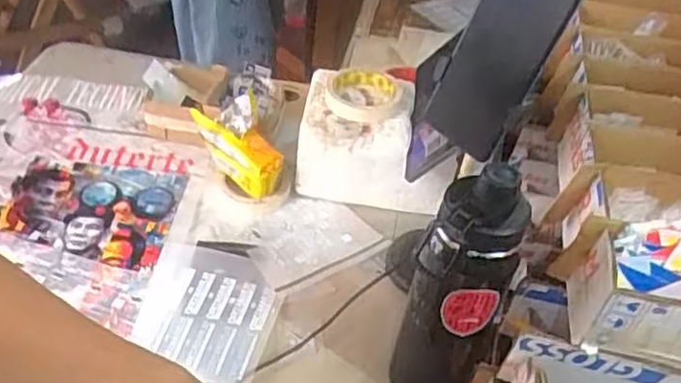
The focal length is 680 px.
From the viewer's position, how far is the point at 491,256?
53.7cm

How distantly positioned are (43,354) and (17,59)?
2.17 m

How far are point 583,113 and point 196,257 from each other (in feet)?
1.48

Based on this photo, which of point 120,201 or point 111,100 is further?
point 111,100

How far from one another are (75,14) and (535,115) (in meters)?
2.31

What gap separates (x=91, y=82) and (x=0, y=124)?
6.21 inches

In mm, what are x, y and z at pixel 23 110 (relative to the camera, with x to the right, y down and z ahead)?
(-475, -122, 1000)

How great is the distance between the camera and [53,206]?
0.85 m

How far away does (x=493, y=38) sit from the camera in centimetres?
61.4

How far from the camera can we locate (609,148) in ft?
2.16

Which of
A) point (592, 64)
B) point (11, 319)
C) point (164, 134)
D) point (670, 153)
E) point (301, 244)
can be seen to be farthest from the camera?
point (164, 134)

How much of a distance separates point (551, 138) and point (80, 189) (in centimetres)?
59.0

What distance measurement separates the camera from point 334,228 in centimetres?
87.7

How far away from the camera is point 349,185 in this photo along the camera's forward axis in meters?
0.89

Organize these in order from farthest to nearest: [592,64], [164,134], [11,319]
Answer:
[164,134] → [592,64] → [11,319]

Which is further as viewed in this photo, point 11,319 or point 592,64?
point 592,64

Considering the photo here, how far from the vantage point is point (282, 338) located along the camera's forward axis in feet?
2.39

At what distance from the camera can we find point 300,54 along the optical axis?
8.990ft

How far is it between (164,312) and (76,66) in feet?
1.78

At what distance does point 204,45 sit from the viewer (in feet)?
5.53

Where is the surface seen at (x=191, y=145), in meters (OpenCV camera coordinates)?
(-0.210, -0.065, 0.952)

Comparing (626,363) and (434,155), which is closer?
(626,363)

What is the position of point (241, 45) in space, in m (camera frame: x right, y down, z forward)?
(-0.245, -0.361, 1.688)
